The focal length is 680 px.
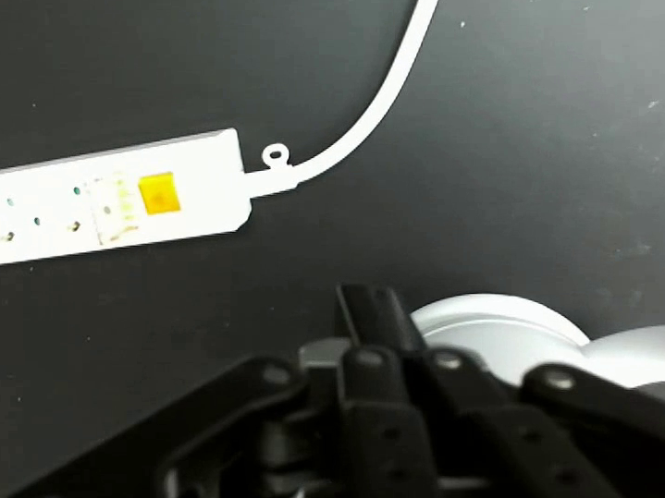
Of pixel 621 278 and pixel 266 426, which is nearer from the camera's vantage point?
pixel 266 426

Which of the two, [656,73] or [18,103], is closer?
[656,73]

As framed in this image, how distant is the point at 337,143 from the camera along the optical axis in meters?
0.364

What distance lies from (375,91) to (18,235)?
217 millimetres

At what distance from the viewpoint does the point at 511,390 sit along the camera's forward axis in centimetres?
13.2

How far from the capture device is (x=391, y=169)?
0.372m

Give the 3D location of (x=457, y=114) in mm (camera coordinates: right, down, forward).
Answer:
(63, -70, 361)

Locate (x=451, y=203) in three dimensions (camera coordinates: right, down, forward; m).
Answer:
(0.063, -0.024, 0.375)

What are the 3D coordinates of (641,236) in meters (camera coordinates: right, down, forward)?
(0.158, -0.007, 0.375)

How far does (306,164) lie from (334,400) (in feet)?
0.825

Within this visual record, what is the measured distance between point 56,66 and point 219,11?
0.098 meters

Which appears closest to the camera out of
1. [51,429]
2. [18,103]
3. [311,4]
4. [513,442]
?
[513,442]

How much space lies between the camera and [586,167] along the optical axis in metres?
0.366

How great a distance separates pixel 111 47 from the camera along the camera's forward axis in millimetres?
361

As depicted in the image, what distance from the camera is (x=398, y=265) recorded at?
388 millimetres

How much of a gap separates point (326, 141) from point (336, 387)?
25.6 centimetres

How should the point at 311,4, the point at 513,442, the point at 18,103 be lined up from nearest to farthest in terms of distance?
the point at 513,442, the point at 311,4, the point at 18,103

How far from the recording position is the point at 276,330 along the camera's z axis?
405 mm

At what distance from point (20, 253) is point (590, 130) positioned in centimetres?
31.6

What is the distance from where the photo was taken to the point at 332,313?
15.73 inches

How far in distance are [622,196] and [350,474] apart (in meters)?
0.319

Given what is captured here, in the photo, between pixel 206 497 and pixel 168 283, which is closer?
pixel 206 497

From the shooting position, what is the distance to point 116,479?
90 mm
